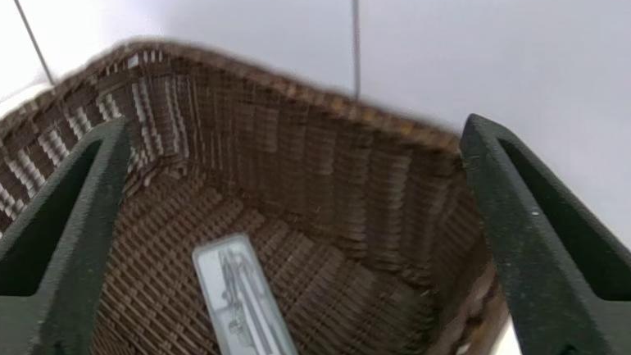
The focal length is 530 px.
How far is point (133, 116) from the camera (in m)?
0.402
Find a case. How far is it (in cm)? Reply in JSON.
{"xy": [256, 340], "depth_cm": 27.8}
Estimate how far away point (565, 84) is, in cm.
21.6
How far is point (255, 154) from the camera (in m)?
0.361
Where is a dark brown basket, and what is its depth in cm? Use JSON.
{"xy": [292, 143], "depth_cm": 33.0}
